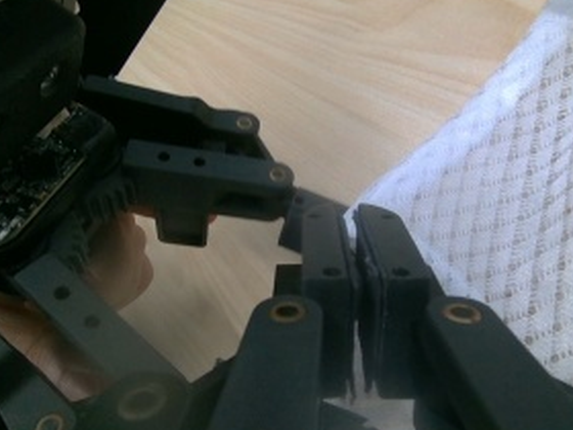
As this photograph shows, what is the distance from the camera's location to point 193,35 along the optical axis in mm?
316

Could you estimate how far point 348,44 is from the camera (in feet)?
0.718

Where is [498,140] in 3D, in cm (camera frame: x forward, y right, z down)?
(15.4, 7.5, -2.7)

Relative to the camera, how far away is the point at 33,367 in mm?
76

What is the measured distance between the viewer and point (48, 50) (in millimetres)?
75

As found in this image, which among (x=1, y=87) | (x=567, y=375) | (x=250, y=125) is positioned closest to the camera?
(x=1, y=87)

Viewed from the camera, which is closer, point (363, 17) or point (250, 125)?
point (250, 125)

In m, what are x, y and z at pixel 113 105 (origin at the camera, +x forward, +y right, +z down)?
(0.138, -0.052, -0.033)

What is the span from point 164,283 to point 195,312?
0.034 metres

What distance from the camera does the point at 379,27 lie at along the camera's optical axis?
209mm

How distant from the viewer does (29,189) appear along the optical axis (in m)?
0.089

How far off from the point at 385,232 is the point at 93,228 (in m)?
0.067

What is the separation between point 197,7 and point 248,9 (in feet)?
0.201

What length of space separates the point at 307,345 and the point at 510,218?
0.338 feet

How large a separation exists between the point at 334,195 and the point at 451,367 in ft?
0.435

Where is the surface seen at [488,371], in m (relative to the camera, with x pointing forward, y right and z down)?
(0.065, 0.030, 0.023)

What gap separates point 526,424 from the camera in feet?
0.179

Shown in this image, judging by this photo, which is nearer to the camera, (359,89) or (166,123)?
(166,123)

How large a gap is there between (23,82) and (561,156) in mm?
145

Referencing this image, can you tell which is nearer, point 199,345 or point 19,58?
point 19,58

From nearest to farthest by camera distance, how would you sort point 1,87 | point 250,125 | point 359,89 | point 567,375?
point 1,87 → point 567,375 → point 250,125 → point 359,89

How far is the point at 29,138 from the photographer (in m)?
0.089

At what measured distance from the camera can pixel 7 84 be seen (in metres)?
0.070
